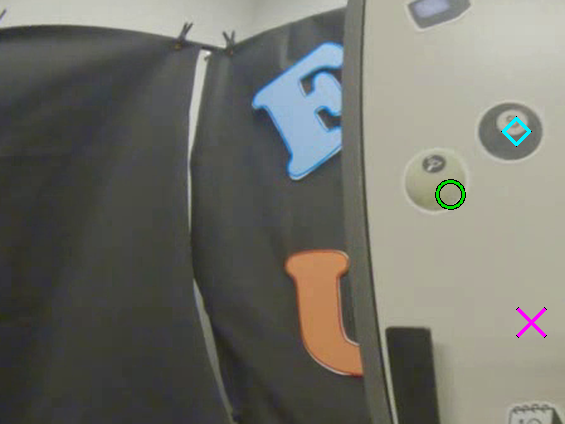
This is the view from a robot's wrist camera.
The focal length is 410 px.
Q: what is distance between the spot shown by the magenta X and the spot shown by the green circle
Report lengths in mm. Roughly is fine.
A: 111mm
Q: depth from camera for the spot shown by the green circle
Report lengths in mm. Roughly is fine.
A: 254mm
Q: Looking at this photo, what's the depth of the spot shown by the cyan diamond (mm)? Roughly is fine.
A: 230mm
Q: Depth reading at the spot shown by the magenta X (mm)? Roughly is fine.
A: 211mm
